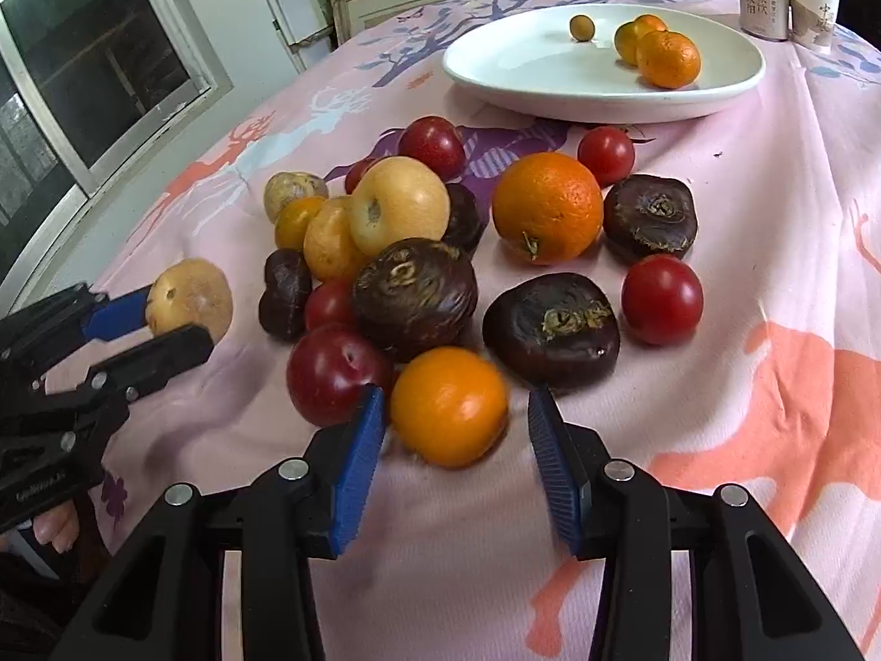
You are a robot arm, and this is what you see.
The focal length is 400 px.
From the image, the width of the dark fruit at [551, 326] is estimated at four centimetres.
The width across the orange at [450, 397] works out to three centimetres.
The distance between the camera and the orange at [450, 397] comes out to eleven centimetres.
Relative to the camera, the cloth at [461, 585] sits at a depth of nine centimetres.
